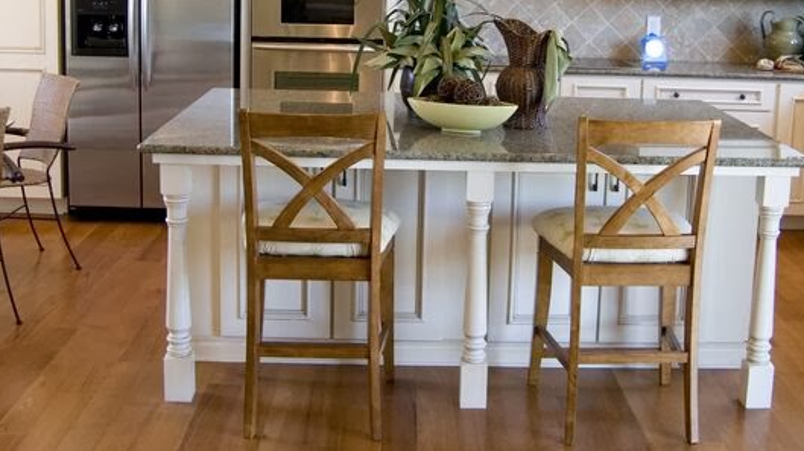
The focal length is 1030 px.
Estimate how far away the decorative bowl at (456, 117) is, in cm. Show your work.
Endpoints: (408, 102), (516, 109)
Physical size ≈ 35.5 cm
Size in the image = √((516 − 408)² + (109 − 102)²) = 108 px
Depth = focal length × physical size ÷ size in the image = 1030 × 35.5 ÷ 108 = 338.6 cm
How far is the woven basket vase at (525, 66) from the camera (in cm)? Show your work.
Endpoints: (520, 20), (520, 129)
Physical size ≈ 36.9 cm
Size in the image = 129 − 20 = 109 px
Depth = focal length × physical size ÷ size in the image = 1030 × 36.9 ÷ 109 = 348.7 cm
